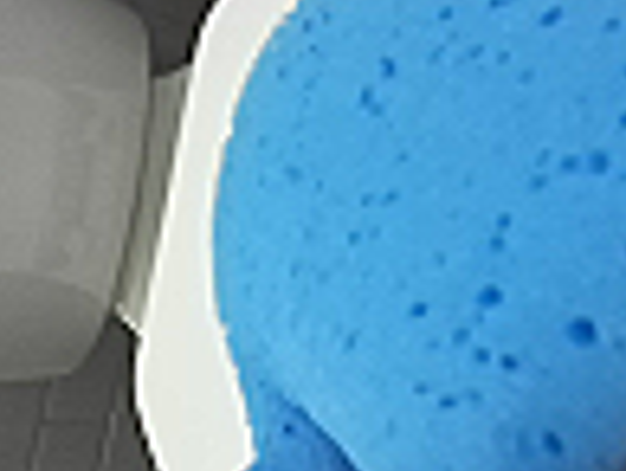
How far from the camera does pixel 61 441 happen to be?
2.045 feet

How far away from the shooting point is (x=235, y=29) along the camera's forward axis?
32.6 centimetres

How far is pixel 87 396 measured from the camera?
24.89 inches

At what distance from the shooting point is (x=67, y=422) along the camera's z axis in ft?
2.05

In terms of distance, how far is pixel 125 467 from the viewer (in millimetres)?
670

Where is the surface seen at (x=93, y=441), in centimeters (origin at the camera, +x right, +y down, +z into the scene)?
(-24.8, 23.5, 64.3)

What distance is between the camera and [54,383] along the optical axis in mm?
613

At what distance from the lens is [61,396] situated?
2.023ft

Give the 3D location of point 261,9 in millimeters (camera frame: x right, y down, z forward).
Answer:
(-28, -124, 309)

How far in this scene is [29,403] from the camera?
1.966ft

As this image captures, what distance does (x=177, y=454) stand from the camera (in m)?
0.32
